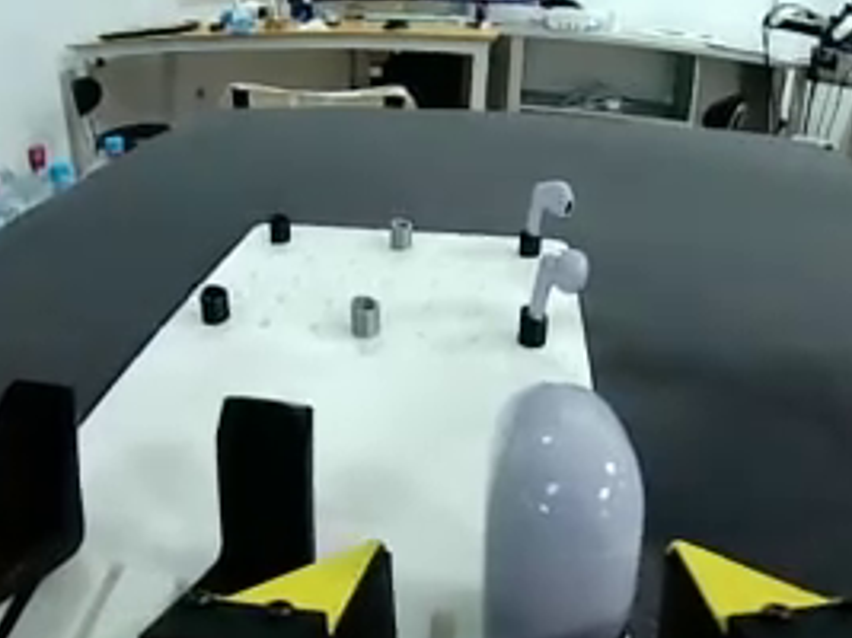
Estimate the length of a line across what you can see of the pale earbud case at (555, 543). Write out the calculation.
True size ≈ 2.3 cm
Edges: (485, 538), (641, 550)
Size in the image = √((641 − 485)² + (550 − 538)²) = 156 px
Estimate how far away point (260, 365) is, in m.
0.214
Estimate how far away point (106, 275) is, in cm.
27.5
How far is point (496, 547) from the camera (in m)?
0.094
